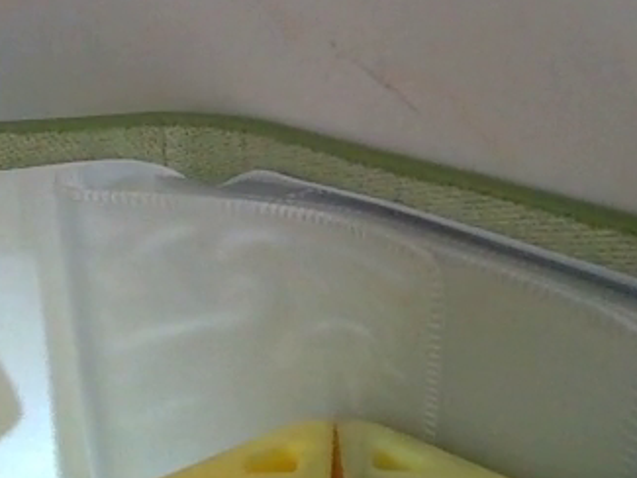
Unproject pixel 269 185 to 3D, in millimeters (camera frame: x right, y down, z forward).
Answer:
(-6, -7, 99)

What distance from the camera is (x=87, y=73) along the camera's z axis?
12.2 cm

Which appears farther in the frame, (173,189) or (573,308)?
(173,189)

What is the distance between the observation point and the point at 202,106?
0.344ft

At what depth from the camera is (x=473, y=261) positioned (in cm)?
7.9

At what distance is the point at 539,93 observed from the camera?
71 millimetres

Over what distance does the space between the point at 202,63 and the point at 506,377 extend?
0.055 meters

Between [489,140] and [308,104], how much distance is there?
24 millimetres

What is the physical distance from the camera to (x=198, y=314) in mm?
114

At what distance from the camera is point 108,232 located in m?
0.121

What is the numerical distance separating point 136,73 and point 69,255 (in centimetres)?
3.6

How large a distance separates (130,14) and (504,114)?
0.199 feet

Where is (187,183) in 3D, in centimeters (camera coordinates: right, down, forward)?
(-1.8, -0.8, 10.6)

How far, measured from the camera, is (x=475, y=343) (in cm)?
8.2

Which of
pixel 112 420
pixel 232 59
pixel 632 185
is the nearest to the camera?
pixel 632 185

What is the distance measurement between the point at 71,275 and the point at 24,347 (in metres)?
0.031

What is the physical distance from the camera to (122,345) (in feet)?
0.434

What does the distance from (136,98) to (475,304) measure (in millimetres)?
62

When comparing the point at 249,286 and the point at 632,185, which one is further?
the point at 249,286

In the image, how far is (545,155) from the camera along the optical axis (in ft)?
0.238

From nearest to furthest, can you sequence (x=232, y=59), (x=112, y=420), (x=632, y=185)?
(x=632, y=185), (x=232, y=59), (x=112, y=420)

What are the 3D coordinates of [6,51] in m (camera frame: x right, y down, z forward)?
(-0.056, -0.034, 0.138)

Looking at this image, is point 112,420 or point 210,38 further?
point 112,420
